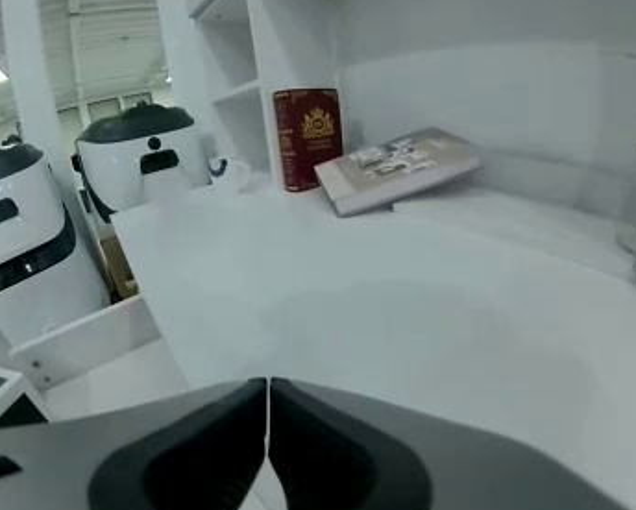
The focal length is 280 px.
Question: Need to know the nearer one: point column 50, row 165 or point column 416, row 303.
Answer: point column 416, row 303

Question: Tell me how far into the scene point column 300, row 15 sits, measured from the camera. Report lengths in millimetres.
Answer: approx. 542mm

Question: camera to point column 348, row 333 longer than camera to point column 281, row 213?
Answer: no

